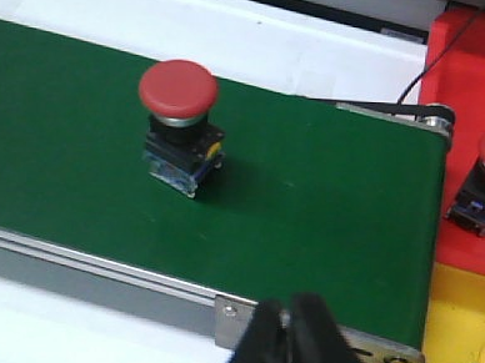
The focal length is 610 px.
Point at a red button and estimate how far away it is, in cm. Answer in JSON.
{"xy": [176, 89], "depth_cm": 29.9}
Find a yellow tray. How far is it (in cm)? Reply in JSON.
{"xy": [476, 309], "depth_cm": 40.0}
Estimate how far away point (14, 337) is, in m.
0.37
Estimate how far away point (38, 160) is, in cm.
35.7
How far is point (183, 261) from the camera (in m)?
0.33
